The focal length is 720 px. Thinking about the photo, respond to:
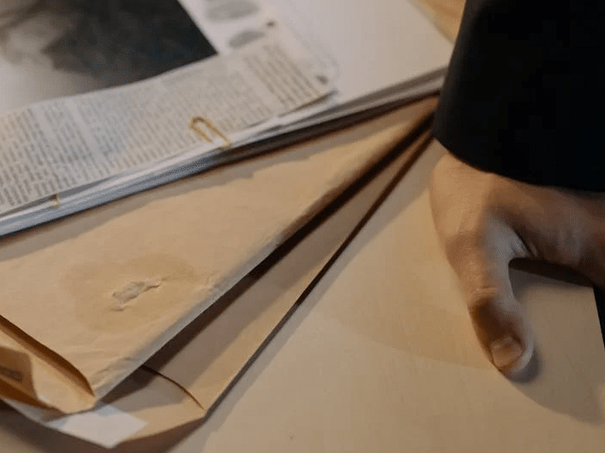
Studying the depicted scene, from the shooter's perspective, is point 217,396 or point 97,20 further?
point 97,20

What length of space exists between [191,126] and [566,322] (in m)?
0.23

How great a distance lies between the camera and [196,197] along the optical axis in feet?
1.32

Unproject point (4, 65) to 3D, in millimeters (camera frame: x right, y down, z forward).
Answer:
(-190, -103, 451)

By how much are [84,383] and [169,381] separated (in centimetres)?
4

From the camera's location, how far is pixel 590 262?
1.28 feet

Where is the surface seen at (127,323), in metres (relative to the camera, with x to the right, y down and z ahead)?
(-0.08, 0.05, 0.34)

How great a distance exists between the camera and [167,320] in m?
0.34

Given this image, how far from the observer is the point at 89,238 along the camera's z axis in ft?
1.24

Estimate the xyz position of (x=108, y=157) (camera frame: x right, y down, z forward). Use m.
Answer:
(-0.11, -0.04, 0.40)

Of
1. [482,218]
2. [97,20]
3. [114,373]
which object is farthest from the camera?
[97,20]

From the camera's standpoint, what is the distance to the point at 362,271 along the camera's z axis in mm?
386

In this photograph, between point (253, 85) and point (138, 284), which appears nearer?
point (138, 284)

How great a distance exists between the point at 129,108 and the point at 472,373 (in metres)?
0.25

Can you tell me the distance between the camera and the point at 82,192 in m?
0.39

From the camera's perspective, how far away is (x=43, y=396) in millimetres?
309

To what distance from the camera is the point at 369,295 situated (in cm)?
38

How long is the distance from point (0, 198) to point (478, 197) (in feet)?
0.84

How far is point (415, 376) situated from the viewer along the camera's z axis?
0.35 metres

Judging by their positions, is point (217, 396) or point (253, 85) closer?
point (217, 396)

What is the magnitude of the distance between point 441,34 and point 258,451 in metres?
0.32

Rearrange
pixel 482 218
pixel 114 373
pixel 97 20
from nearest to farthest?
1. pixel 114 373
2. pixel 482 218
3. pixel 97 20

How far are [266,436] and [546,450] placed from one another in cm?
12
